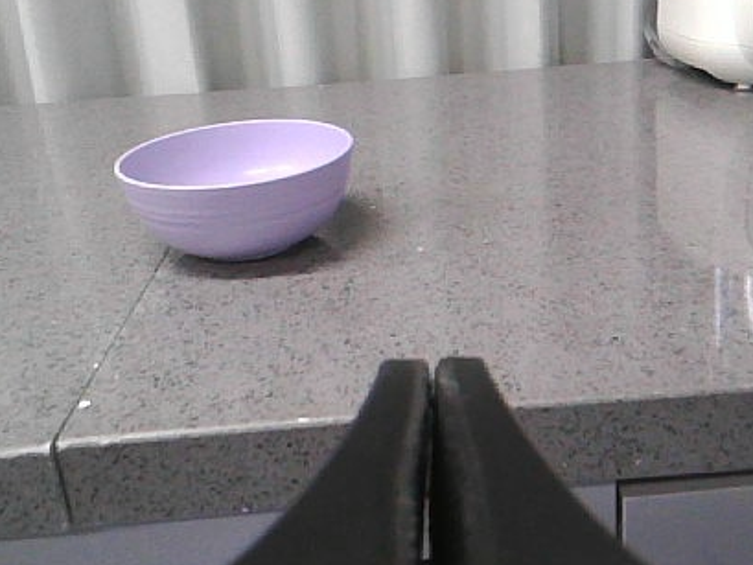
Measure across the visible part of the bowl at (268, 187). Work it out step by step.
Actual span: about 11.7 cm
Opposite edges: (130, 200), (346, 181)
Apparent span = sqrt((346 - 130)^2 + (200 - 181)^2) = 217 px
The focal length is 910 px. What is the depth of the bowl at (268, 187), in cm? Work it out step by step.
Depth = focal length * actual span / apparent span = 910 * 11.7 / 217 = 49.1 cm
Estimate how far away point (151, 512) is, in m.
0.374
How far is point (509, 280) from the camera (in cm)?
48.0
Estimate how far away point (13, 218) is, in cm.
62.7
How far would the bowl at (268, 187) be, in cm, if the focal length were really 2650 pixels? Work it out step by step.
Depth = focal length * actual span / apparent span = 2650 * 11.7 / 217 = 142.9 cm
